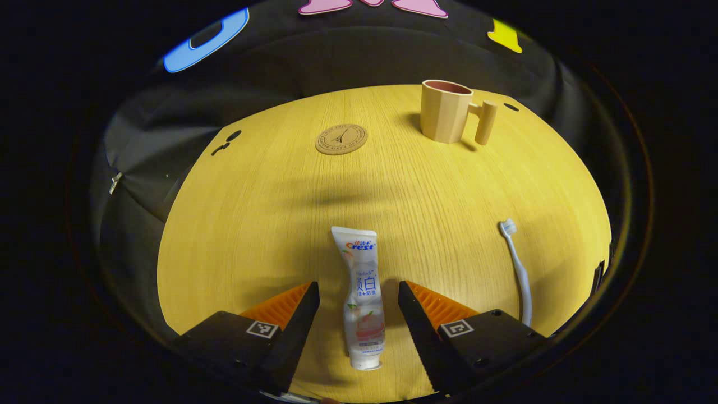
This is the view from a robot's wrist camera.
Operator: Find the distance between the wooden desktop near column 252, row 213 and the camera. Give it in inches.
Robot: Roughly 8.8 in.
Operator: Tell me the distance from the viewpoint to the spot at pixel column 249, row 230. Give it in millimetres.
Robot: Depth: 207 mm.
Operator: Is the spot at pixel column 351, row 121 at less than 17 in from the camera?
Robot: Yes
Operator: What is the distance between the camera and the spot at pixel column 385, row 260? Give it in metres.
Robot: Maybe 0.167 m.
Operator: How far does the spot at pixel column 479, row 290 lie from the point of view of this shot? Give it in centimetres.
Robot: I'd estimate 13.1 cm.
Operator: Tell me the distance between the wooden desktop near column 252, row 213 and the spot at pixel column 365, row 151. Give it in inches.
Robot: About 7.6 in apart.
